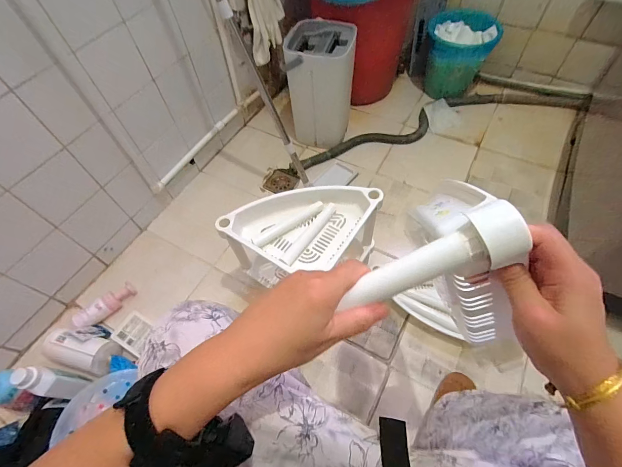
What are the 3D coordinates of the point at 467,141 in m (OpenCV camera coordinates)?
(0.648, -0.383, 1.315)

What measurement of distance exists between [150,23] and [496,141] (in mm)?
1300

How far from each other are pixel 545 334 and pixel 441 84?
1422mm

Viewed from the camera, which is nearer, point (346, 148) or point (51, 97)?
point (51, 97)

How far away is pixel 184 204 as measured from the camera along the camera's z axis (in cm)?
116.6

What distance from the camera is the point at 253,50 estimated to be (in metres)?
1.210

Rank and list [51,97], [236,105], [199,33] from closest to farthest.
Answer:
[51,97]
[199,33]
[236,105]

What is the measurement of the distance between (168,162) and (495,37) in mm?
1348

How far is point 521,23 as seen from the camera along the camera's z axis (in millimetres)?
1338

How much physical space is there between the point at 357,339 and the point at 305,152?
77.6 cm

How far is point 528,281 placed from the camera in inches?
9.51

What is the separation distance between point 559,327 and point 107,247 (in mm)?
1164

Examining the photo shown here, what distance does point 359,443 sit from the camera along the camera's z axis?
34.7cm

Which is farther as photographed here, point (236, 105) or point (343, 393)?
point (236, 105)

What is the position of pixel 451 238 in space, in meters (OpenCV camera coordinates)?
(0.108, 0.004, 0.245)

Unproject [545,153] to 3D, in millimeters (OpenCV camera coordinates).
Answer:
(933, -320, 1264)

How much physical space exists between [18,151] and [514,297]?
97.6cm

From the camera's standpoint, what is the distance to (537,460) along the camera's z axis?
13.64 inches

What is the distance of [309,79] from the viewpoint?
1062 mm

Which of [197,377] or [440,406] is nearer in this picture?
[197,377]

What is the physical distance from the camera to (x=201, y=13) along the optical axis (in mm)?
981

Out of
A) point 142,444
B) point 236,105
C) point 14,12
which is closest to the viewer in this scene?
point 142,444

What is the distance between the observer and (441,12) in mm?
1401
